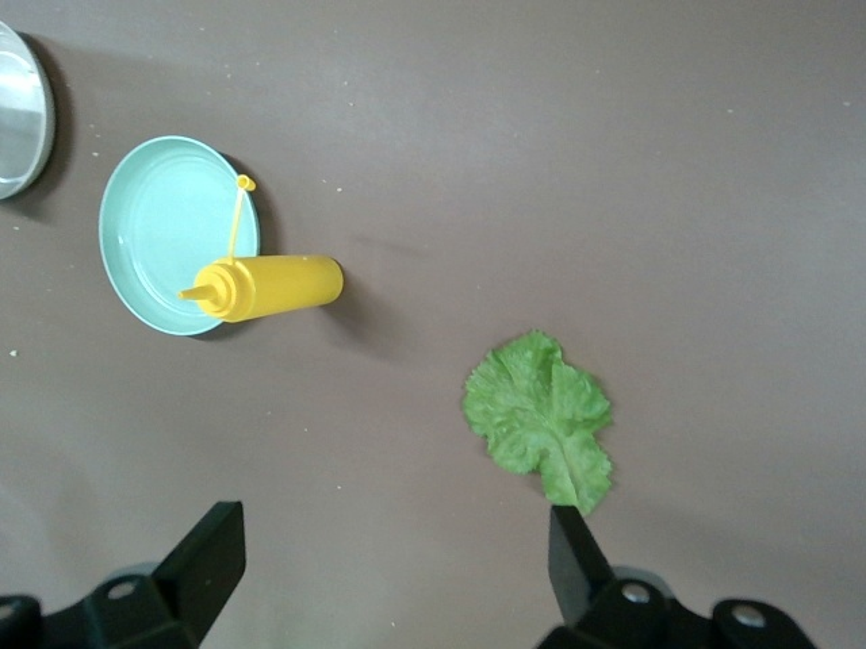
**In standard image pixel coordinates, would the check x(the yellow squeeze bottle at (236, 290)) < x(the lettuce leaf) pass?**
Yes.

**If I tell someone standing where the camera is to look right of the lettuce leaf to find the yellow squeeze bottle at (236, 290), is that correct advice?**
No.

**If this image were a map with north pointing down, which of the yellow squeeze bottle at (236, 290) or the lettuce leaf would lie further north?**
The lettuce leaf.

